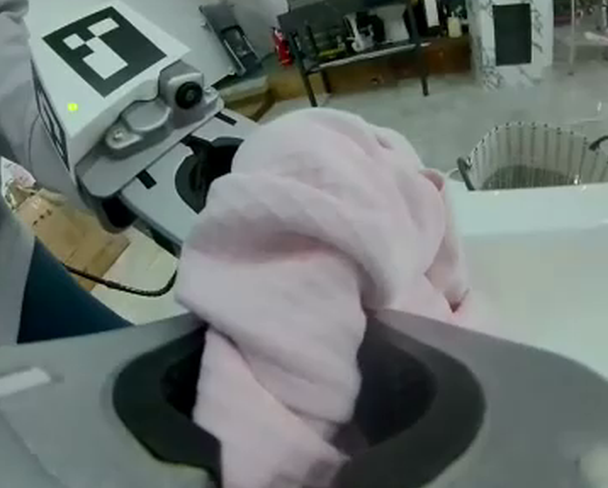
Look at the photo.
Prompt: From where this photo was taken, how far away is pixel (274, 77)? Measure in centimetres. Roughly is fine.
Response: ~241cm.

Prompt: Locate the basket with one point. Don't guess: give "skip" if it isn't shown.
Response: (539, 155)

Prompt: distance camera pixel (133, 312)
Measure in centimetres. Roughly is fine.
Response: ~128cm.

